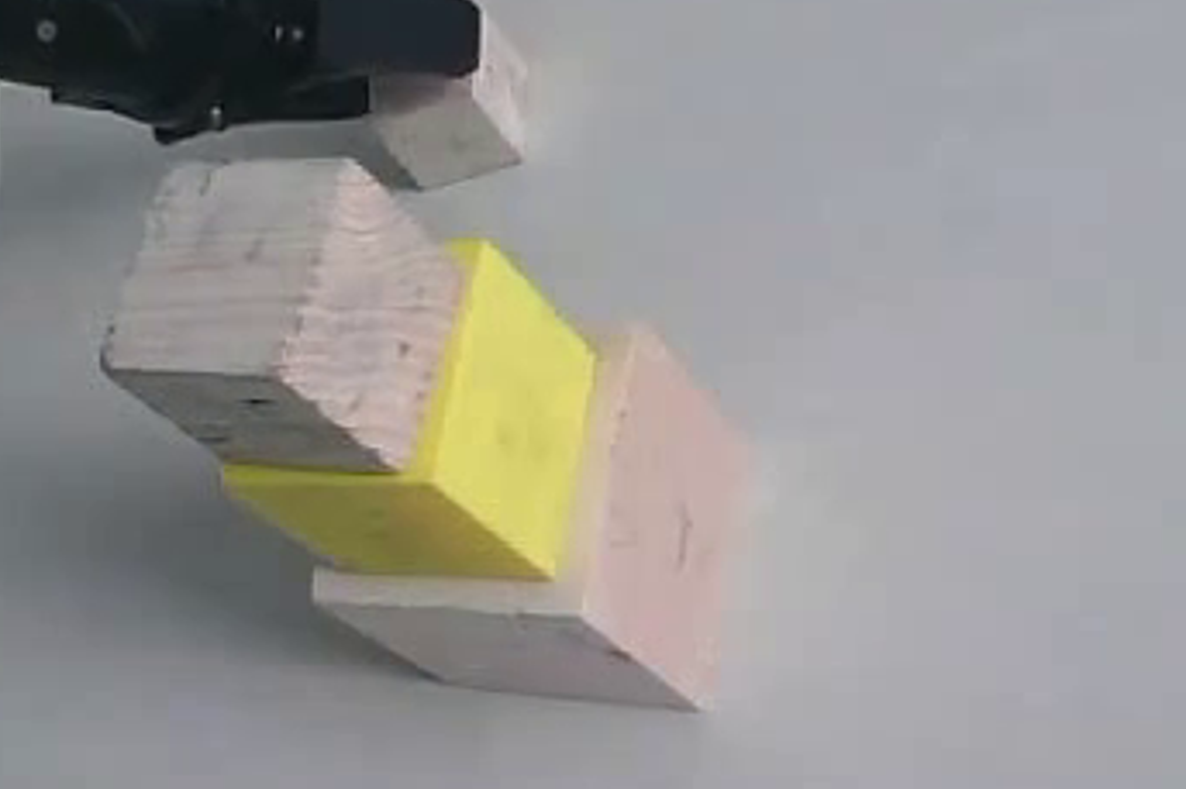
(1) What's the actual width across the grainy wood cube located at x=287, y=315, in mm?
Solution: approximately 66 mm
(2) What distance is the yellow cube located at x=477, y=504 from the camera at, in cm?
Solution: approximately 37.0 cm
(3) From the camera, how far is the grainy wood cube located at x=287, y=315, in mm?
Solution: approximately 327 mm
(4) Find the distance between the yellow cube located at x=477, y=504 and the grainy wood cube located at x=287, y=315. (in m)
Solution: approximately 0.069 m
